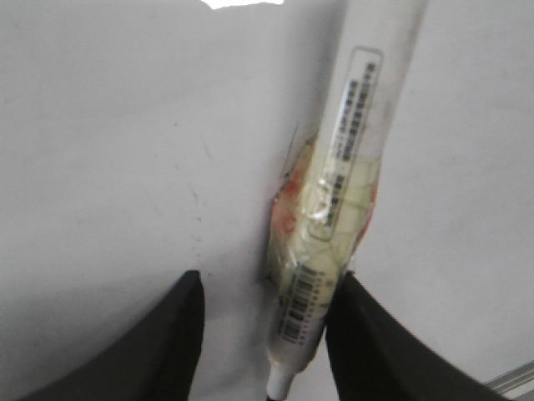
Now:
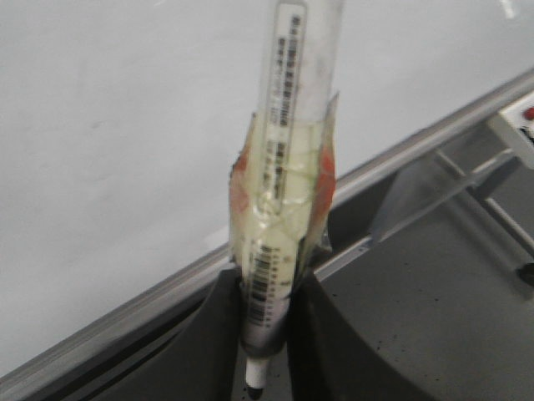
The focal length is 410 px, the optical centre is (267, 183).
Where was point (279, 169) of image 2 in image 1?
moved
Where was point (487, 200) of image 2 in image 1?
out of view
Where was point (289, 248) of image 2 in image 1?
moved
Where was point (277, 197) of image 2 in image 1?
moved
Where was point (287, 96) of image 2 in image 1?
moved
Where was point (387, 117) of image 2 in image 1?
out of view
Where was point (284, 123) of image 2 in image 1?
moved
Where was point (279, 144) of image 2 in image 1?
moved
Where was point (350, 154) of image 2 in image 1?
out of view
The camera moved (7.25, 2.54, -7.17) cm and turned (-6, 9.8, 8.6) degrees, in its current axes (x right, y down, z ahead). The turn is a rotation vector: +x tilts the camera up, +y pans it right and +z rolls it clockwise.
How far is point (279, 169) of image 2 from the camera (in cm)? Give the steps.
Same point in image 1: it moved, so can't triangulate
Depth ≈ 9.0 cm
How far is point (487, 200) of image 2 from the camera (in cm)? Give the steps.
Same point in image 1: out of view, so can't triangulate
Depth ≈ 112.1 cm
